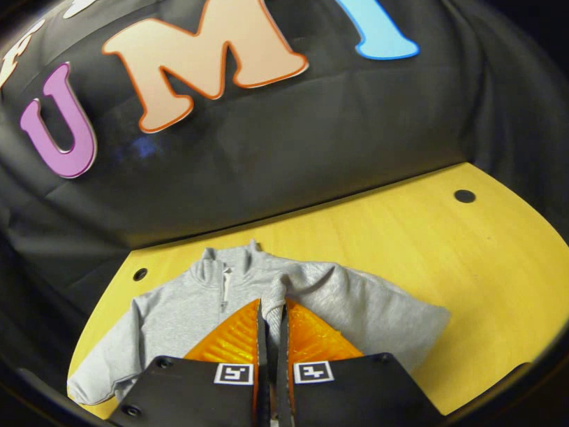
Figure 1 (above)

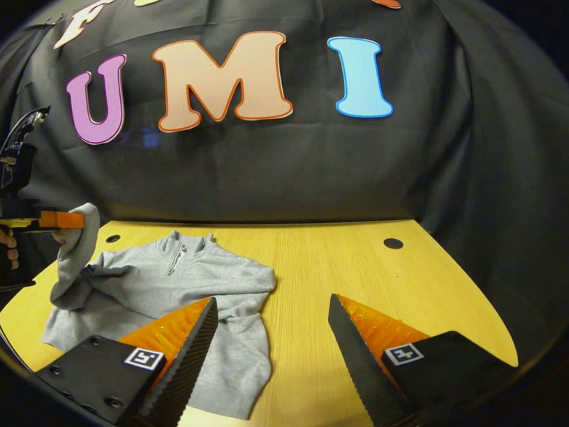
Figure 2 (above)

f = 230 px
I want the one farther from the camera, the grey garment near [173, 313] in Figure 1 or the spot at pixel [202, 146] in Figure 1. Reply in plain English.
The more distant is the spot at pixel [202, 146] in Figure 1.
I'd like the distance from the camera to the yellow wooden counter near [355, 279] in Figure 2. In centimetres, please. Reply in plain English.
43.6 cm or so.
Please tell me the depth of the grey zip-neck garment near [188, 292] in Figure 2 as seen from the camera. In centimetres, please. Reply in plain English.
The depth is 35.3 cm.
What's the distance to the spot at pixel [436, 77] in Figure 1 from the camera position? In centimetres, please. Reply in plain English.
Close to 34.7 cm.
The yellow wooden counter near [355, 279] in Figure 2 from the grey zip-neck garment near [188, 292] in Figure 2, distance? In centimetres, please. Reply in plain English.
It comes to 33.1 cm.
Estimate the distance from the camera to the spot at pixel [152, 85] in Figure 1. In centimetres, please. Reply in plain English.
About 32.3 cm from the camera.
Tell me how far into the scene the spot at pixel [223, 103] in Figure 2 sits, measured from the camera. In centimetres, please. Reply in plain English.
I'd say 50.6 cm.
